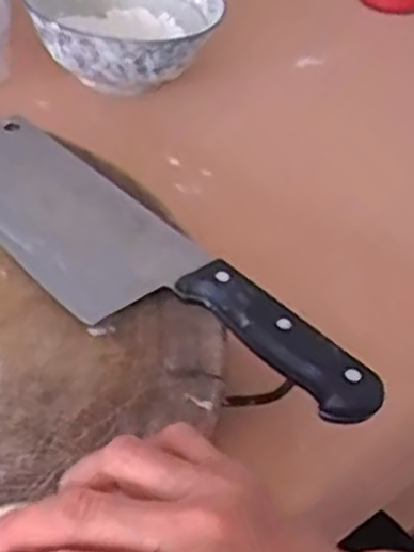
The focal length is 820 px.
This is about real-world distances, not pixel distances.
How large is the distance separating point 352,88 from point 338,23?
0.065 metres

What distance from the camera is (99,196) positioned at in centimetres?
44.9

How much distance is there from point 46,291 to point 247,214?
0.625m

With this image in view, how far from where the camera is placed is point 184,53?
59.8cm

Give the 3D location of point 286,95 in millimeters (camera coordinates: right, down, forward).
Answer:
(84, -192, 896)

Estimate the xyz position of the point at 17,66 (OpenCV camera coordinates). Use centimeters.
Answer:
(-14.1, -15.5, 61.6)

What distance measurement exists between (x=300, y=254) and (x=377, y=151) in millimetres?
168

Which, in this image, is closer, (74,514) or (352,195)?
(74,514)

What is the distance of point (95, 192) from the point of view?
1.484 ft

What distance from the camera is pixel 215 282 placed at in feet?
1.313

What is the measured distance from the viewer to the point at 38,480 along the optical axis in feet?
1.053

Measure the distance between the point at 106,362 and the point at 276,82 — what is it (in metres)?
0.592

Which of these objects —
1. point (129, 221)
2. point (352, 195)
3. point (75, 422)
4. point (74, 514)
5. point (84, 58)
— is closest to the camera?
point (74, 514)

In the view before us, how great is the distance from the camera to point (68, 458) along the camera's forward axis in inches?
13.06

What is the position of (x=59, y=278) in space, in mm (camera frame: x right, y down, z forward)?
(-72, 2, 400)

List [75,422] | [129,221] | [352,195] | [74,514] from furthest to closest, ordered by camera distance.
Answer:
[352,195] > [129,221] > [75,422] > [74,514]

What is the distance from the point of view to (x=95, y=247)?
415 millimetres

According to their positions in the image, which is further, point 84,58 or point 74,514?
point 84,58

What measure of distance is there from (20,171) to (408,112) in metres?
0.487

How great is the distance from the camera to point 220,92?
0.938 metres

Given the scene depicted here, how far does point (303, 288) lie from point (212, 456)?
72.9cm

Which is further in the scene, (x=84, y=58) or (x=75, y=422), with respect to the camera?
(x=84, y=58)

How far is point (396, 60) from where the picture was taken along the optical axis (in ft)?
2.670
